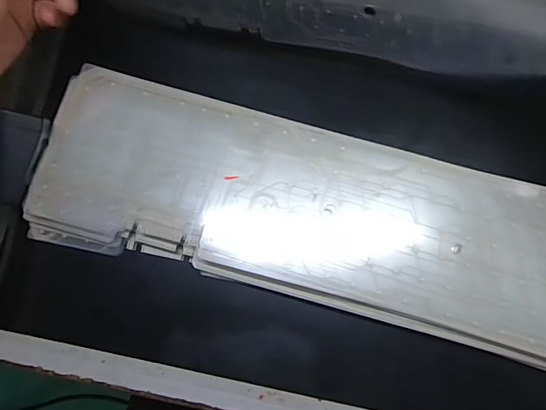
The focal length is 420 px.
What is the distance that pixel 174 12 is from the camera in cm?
34.4

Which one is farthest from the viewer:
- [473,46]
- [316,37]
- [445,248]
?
[316,37]

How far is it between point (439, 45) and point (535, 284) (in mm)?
173

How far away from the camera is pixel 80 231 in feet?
1.076

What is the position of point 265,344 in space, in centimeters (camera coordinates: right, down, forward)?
(-0.5, 10.3, 30.2)

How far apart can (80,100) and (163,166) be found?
88 mm

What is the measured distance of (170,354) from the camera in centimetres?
31.1

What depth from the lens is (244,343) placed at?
1.000ft

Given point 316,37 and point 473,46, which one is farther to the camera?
point 316,37

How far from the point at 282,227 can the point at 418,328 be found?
0.119 metres

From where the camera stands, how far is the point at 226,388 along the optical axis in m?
0.300

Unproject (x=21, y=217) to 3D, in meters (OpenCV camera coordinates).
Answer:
(-0.192, 0.010, 0.334)

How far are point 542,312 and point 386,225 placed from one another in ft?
0.393

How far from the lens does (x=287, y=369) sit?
0.968 feet

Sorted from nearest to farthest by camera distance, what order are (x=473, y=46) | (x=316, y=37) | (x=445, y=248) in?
(x=473, y=46) < (x=445, y=248) < (x=316, y=37)

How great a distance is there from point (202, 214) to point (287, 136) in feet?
0.280

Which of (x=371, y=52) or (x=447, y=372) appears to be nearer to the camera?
(x=447, y=372)

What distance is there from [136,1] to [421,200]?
289 mm

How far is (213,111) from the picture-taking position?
33.0 cm

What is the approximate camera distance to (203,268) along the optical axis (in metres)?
0.309

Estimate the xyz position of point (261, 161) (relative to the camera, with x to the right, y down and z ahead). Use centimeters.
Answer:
(-0.8, -3.1, 31.3)

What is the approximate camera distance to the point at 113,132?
0.335 m
